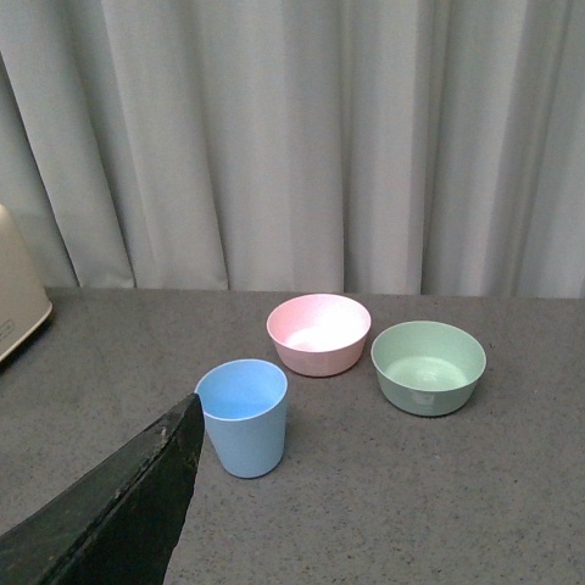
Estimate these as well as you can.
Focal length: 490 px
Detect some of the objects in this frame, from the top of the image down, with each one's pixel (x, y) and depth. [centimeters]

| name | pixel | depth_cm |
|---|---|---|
| pink bowl | [313, 334] | 60.9 |
| green bowl | [424, 368] | 55.0 |
| blue cup | [244, 402] | 45.1 |

